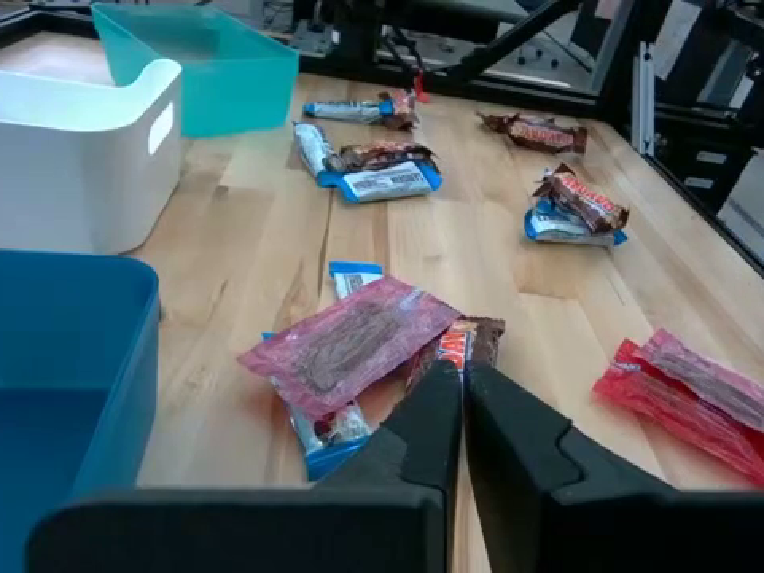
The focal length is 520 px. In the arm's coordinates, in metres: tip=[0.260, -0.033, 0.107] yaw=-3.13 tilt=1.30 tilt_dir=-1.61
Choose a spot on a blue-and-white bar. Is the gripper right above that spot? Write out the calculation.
Blue-and-white bar: at (319, 433)
Spot straight below the gripper: below the image
Gap right in the image ≈ -0.032 m
Gap up in the image ≈ 0.068 m
Image right, in the arm's axes = (cos(yaw), sin(yaw)) = (cos(-3.13), sin(-3.13)) = (-1.000, -0.012)
Image up, in the arm's axes = (-sin(yaw), cos(yaw)) = (0.012, -1.000)
Move = gap right * image right + gap up * image up = -0.032 * (-1.000, -0.012) + 0.068 * (0.012, -1.000) = (0.033, -0.068) m
New position = tip + move = (0.260, -0.033) + (0.033, -0.068) = (0.293, -0.101) m
Distance to move = sqrt(0.033^2 + (-0.068)^2) = 0.076 m
Lined up (within 0.02 m)? 0.076 >= 0.02, so no
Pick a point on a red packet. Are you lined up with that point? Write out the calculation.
Red packet: at (721, 405)
Spot straight below the gripper: below the image
Gap right in the image ≈ 0.179 m
Gap up in the image ≈ 0.115 m
Image right, in the arm's axes = (cos(yaw), sin(yaw)) = (cos(-3.13), sin(-3.13)) = (-1.000, -0.012)
Image up, in the arm's axes = (-sin(yaw), cos(yaw)) = (0.012, -1.000)
Move = gap right * image right + gap up * image up = 0.179 * (-1.000, -0.012) + 0.115 * (0.012, -1.000) = (-0.178, -0.117) m
New position = tip + move = (0.260, -0.033) + (-0.178, -0.117) = (0.082, -0.150) m
Distance to move = sqrt((-0.178)^2 + (-0.117)^2) = 0.213 m
Lined up (within 0.02 m)? 0.213 >= 0.02, so no
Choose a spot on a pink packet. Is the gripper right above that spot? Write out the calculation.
Pink packet: at (352, 338)
Spot straight below the gripper: below the image
Gap right in the image ≈ -0.025 m
Gap up in the image ≈ 0.124 m
Image right, in the arm's axes = (cos(yaw), sin(yaw)) = (cos(-3.13), sin(-3.13)) = (-1.000, -0.012)
Image up, in the arm's axes = (-sin(yaw), cos(yaw)) = (0.012, -1.000)
Move = gap right * image right + gap up * image up = -0.025 * (-1.000, -0.012) + 0.124 * (0.012, -1.000) = (0.026, -0.124) m
New position = tip + move = (0.260, -0.033) + (0.026, -0.124) = (0.286, -0.157) m
Distance to move = sqrt(0.026^2 + (-0.124)^2) = 0.127 m
Lined up (within 0.02 m)? 0.127 >= 0.02, so no
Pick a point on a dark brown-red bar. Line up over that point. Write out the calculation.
Dark brown-red bar: at (456, 341)
Spot straight below the gripper: below the image
Gap right in the image ≈ 0.031 m
Gap up in the image ≈ 0.134 m
Image right, in the arm's axes = (cos(yaw), sin(yaw)) = (cos(-3.13), sin(-3.13)) = (-1.000, -0.012)
Image up, in the arm's axes = (-sin(yaw), cos(yaw)) = (0.012, -1.000)
Move = gap right * image right + gap up * image up = 0.031 * (-1.000, -0.012) + 0.134 * (0.012, -1.000) = (-0.029, -0.134) m
New position = tip + move = (0.260, -0.033) + (-0.029, -0.134) = (0.231, -0.167) m
Distance to move = sqrt((-0.029)^2 + (-0.134)^2) = 0.137 m
Lined up already (within 0.02 m)? 0.137 >= 0.02, so no
